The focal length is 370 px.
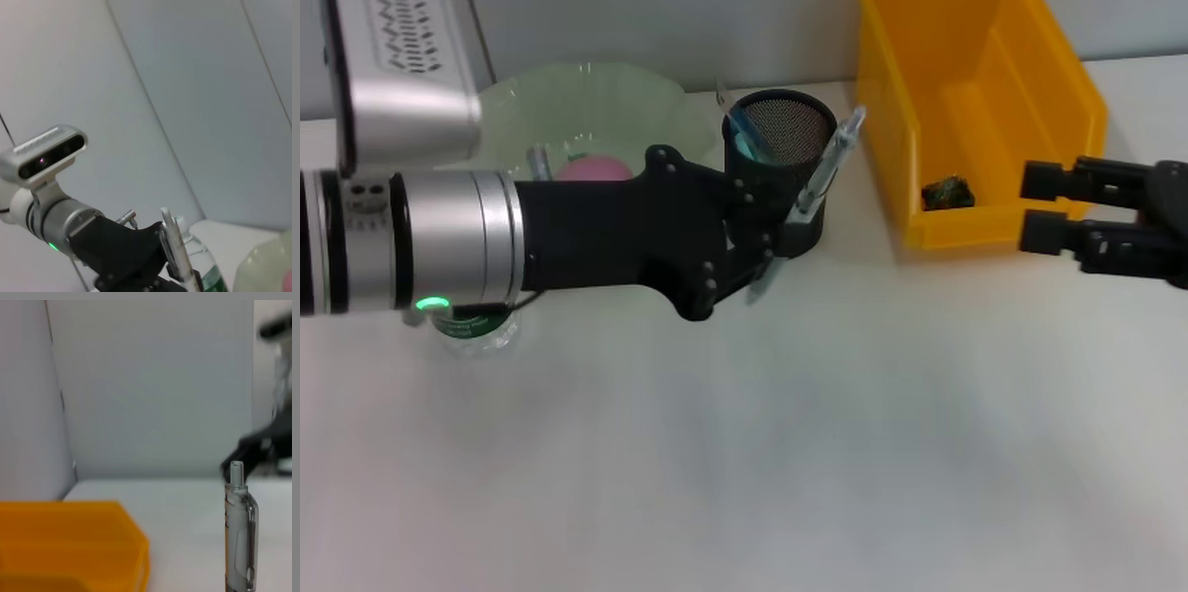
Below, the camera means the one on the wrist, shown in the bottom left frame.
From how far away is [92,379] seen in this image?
0.77m

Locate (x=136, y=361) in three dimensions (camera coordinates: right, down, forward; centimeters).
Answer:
(-1.9, -16.8, 74.1)

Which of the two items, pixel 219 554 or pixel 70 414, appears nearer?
pixel 219 554

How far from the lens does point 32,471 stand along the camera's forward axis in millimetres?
656

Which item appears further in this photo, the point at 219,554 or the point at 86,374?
the point at 86,374

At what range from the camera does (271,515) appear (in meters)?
0.61

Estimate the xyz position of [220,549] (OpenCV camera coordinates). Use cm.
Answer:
(10.8, 15.0, 54.1)

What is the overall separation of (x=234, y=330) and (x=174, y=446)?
25.6 cm

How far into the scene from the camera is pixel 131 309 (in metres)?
0.71

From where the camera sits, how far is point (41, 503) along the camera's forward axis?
47.3 cm

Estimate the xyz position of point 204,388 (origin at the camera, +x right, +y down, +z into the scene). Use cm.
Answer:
(11.4, -11.3, 73.1)

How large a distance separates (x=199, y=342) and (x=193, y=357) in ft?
0.09

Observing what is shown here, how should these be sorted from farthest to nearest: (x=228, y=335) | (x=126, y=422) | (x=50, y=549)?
(x=126, y=422)
(x=228, y=335)
(x=50, y=549)

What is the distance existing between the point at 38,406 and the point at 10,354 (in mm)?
119

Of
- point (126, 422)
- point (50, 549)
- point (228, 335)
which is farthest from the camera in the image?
point (126, 422)

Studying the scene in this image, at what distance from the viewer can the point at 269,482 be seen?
0.72 meters

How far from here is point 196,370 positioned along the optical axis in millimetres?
722

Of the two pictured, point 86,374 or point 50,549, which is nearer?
point 50,549

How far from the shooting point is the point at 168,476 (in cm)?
81.1

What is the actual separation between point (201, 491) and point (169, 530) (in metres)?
0.15

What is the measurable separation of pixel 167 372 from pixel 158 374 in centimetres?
1.8

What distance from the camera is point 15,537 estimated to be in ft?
1.62

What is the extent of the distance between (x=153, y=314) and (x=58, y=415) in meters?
0.28
